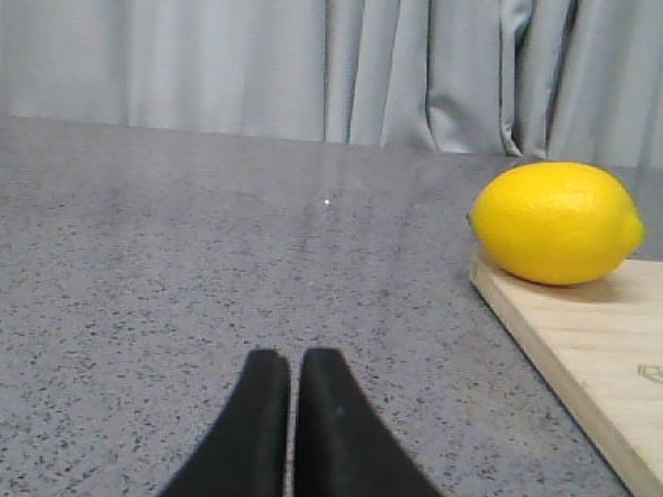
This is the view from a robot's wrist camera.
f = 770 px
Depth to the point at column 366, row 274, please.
The camera is 0.468 meters from the point at column 366, row 274.
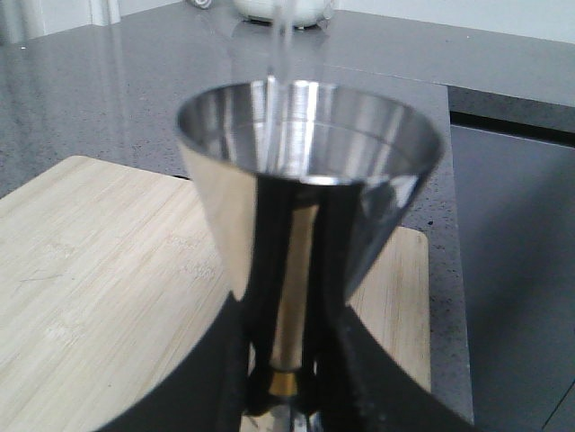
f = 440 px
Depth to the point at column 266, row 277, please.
The camera is 0.073 meters from the point at column 266, row 277.
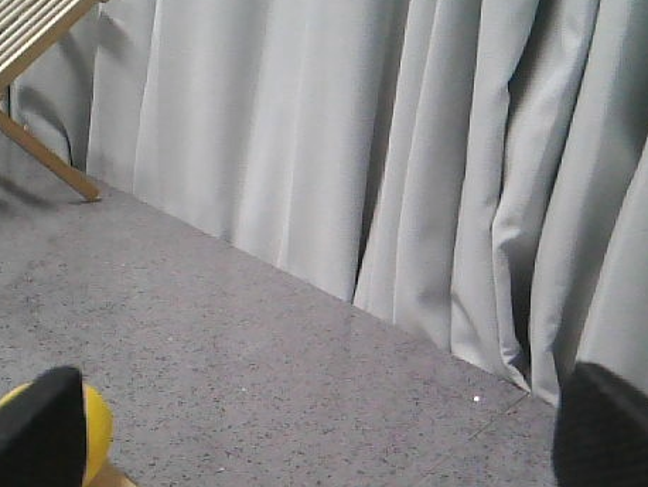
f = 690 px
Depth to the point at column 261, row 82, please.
The camera is 0.779 meters from the point at column 261, row 82.
